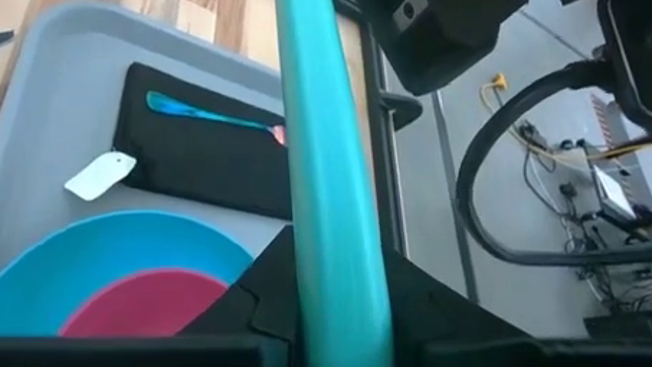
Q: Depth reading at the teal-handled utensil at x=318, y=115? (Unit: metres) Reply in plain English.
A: The teal-handled utensil at x=318, y=115 appears at a camera distance of 0.074 meters.
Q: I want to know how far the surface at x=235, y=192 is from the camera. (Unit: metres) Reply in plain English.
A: Along the camera's viewing axis, the surface at x=235, y=192 is 0.430 meters out.
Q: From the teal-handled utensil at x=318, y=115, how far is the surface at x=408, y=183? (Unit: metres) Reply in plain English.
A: Going straight from the teal-handled utensil at x=318, y=115 to the surface at x=408, y=183 covers 1.909 meters.
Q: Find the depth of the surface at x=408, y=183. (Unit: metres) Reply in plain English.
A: From the lens, the surface at x=408, y=183 is about 1.954 meters away.
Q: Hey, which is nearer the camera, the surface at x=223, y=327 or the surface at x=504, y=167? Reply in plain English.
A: Looking at the surface at x=223, y=327 and the surface at x=504, y=167, what sits nearer the lens is the surface at x=223, y=327.
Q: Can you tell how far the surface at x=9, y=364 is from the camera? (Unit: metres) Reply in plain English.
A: In camera coordinates, the surface at x=9, y=364 has a depth of 0.034 meters.
